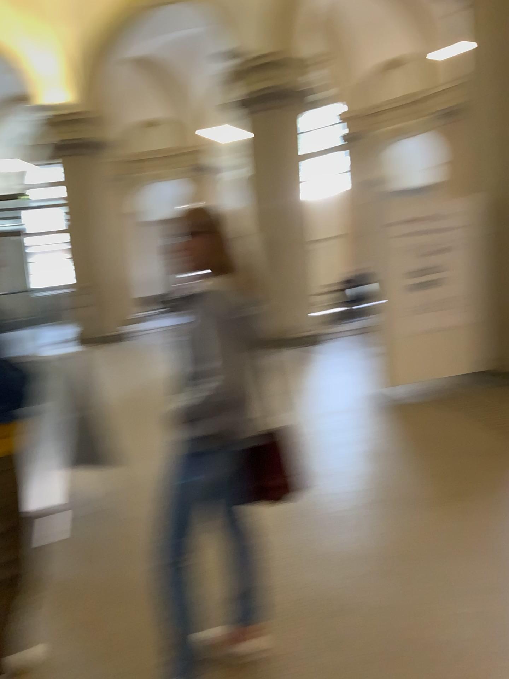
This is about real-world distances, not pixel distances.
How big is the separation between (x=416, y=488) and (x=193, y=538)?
4.62 feet

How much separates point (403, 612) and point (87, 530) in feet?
6.04

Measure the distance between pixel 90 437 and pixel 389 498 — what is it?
2.19 metres

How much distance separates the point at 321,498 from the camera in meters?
3.48

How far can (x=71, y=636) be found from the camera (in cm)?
231

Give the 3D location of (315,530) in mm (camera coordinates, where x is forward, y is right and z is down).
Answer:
(3066, 324, 1042)

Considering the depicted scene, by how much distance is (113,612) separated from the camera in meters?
2.44

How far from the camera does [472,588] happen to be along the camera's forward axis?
2422 millimetres

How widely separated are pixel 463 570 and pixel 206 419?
61.4 inches

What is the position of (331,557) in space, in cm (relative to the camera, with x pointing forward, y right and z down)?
(277, 37, 107)

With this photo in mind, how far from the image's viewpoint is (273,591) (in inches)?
99.3

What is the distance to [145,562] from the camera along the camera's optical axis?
1.92 metres

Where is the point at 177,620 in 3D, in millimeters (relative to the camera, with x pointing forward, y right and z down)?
(1860, -255, 928)

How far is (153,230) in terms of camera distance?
6.36 ft

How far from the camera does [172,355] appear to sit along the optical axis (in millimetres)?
1728

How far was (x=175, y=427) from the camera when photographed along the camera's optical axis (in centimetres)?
178

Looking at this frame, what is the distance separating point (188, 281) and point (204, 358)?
268 mm

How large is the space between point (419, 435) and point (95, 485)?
2.48 m
